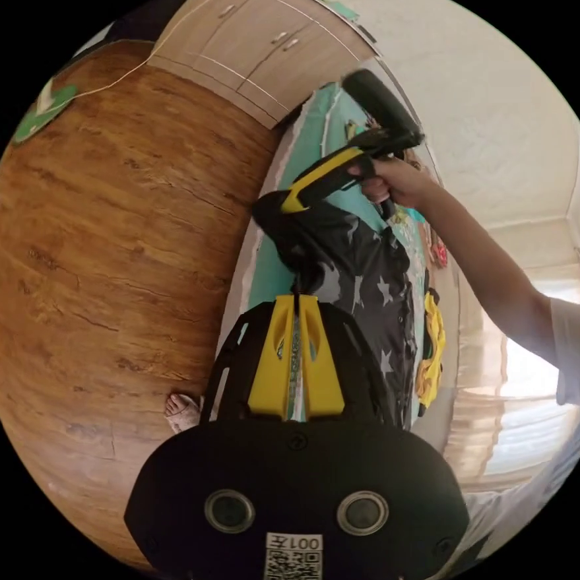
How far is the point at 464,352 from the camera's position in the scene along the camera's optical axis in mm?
1492

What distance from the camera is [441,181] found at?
4.376 ft

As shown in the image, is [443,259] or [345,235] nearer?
[345,235]

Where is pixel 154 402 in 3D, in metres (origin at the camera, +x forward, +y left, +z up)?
(0.490, 0.497, -0.393)

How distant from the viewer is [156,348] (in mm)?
540

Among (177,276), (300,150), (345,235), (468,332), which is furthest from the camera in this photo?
(468,332)

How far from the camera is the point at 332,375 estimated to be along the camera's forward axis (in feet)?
0.232

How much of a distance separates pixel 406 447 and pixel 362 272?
34.6 cm

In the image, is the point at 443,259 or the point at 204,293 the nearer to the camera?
the point at 204,293

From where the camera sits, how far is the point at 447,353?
1.634 m

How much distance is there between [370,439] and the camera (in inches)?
1.65

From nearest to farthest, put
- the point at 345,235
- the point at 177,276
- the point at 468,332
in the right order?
the point at 345,235 → the point at 177,276 → the point at 468,332

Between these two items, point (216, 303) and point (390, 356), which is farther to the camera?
point (216, 303)

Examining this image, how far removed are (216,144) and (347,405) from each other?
1.154m

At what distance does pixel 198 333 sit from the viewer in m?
0.655

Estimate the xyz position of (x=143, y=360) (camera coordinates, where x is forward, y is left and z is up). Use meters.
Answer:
(0.500, 0.513, -0.235)

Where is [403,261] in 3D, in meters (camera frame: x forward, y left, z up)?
(0.500, -0.346, 0.091)

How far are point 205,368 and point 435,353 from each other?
1.194 meters

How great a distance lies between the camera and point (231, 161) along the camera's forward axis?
826 millimetres

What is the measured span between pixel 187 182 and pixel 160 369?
0.755 metres

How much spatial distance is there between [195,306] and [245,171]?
739 millimetres

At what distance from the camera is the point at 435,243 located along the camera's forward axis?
1674 mm

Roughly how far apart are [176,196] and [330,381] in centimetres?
86.3
